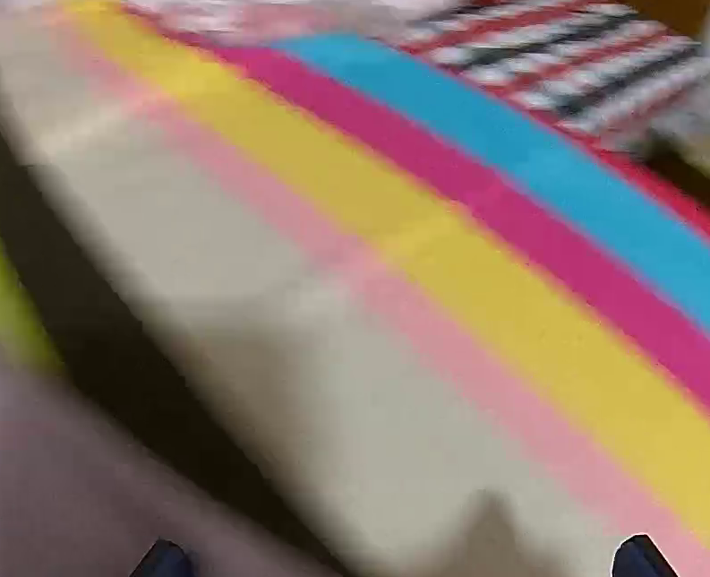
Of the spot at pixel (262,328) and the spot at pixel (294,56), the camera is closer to the spot at pixel (262,328).
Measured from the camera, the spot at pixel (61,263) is 8.4 inches away.
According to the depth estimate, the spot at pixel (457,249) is 9.0 inches from the camera.
